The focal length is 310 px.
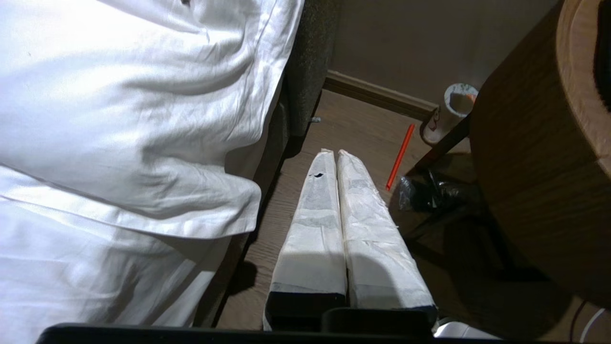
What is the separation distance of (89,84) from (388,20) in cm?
65.7

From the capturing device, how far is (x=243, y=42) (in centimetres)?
32.1

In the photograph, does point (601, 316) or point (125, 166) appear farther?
point (601, 316)

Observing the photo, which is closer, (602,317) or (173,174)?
(173,174)

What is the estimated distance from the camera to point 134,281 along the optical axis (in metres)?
0.282

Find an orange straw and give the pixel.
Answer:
(399, 155)

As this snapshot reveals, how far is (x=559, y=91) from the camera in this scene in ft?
0.908

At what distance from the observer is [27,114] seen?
0.200 m

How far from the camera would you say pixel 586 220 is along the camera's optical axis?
0.278m

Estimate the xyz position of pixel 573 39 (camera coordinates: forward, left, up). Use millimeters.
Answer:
(297, -261, 133)

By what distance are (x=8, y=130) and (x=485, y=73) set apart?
2.824 feet

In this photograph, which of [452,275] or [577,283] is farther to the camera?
[452,275]

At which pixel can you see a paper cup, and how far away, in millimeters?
(451, 112), 777 millimeters

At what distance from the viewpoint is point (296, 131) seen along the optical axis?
76.8 centimetres

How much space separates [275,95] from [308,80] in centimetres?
24.2

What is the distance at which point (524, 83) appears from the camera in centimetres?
32.4

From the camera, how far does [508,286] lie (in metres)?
0.806

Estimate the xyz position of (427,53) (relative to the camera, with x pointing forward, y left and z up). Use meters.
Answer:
(0.744, -0.297, 0.296)

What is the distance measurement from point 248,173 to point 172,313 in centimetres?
21.4
